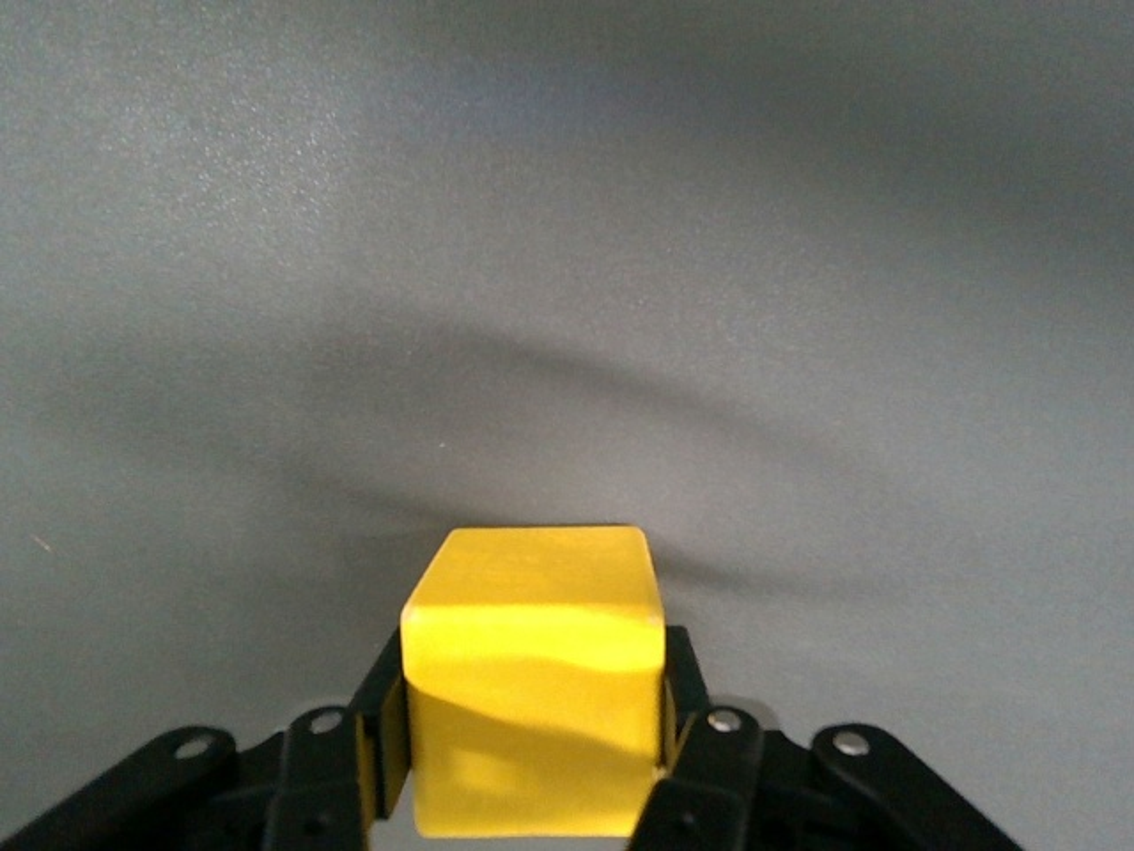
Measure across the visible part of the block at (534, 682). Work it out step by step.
Real size ~ 4.9 cm
Endpoints: (406, 682), (663, 682)
Size in pixels = 663 - 406 = 257 px
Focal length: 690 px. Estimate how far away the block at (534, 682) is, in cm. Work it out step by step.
Distance from the camera = focal length * real size / size in pixels = 690 * 4.9 / 257 = 13.2 cm
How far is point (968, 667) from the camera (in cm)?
18.7
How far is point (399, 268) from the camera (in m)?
0.165
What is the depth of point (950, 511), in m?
0.179
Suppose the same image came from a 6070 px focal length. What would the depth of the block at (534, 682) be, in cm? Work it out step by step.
Distance from the camera = focal length * real size / size in pixels = 6070 * 4.9 / 257 = 115.7 cm
